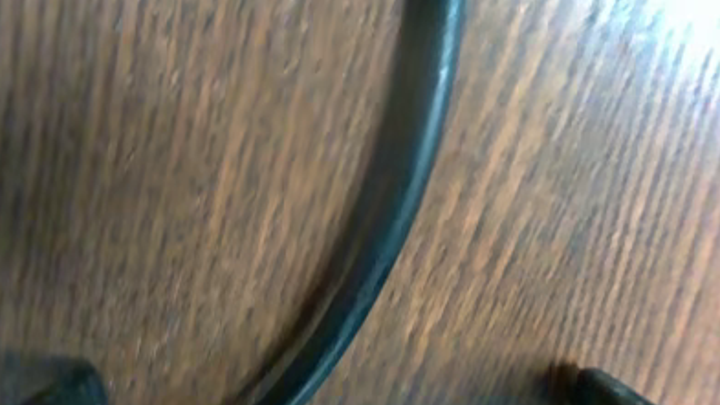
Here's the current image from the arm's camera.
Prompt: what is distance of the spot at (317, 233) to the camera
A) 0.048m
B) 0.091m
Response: B

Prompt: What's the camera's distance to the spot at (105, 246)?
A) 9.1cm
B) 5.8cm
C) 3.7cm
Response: A

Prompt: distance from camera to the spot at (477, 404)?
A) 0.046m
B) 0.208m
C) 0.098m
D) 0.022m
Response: C

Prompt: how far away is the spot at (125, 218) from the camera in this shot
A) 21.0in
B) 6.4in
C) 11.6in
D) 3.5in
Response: D

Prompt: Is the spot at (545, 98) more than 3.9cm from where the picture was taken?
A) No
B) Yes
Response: B

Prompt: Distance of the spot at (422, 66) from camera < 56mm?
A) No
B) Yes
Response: A

